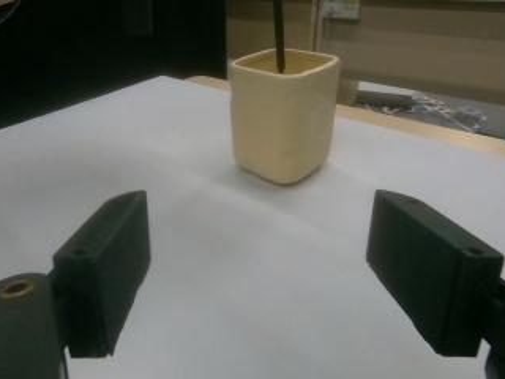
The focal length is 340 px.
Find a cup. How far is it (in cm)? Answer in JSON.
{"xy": [283, 103], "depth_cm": 28.7}
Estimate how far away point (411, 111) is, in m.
2.044
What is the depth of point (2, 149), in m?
0.443
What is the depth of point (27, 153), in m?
0.428
